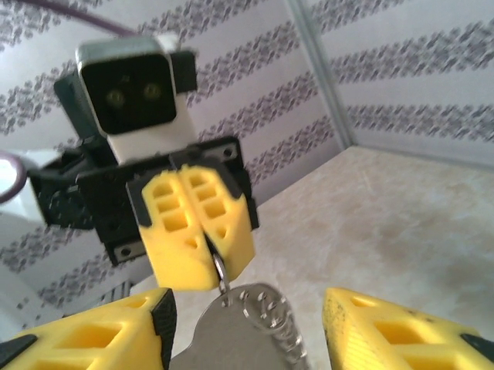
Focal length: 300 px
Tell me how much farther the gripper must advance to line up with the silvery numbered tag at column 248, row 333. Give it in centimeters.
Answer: Projected onto the approach axis, the distance from the fingertips to the silvery numbered tag at column 248, row 333 comes to 1.6cm.
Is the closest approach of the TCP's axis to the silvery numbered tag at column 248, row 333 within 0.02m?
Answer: no
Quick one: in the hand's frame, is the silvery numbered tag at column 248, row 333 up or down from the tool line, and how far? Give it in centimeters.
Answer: The gripper's vertical error to the silvery numbered tag at column 248, row 333, expressed in its own frame, is 3.4cm down.
